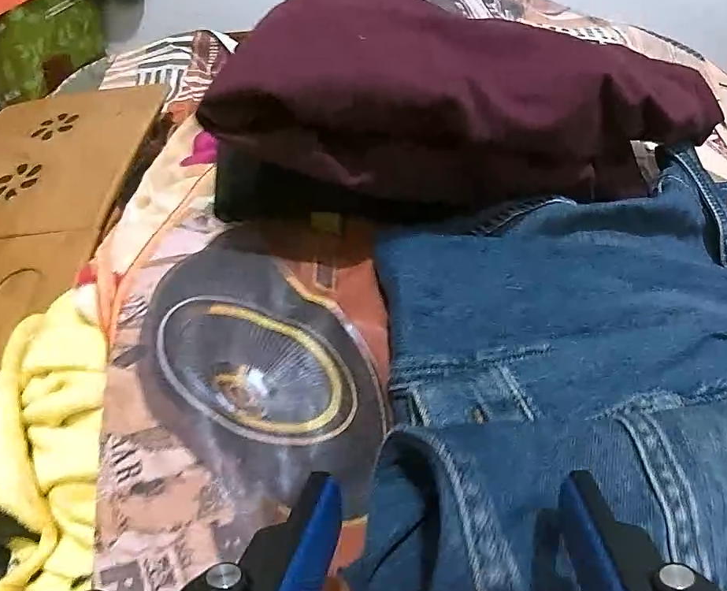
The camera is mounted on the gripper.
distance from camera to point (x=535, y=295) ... 23.9 cm
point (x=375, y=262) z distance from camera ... 26.8 cm
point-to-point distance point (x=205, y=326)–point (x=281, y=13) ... 17.4 cm
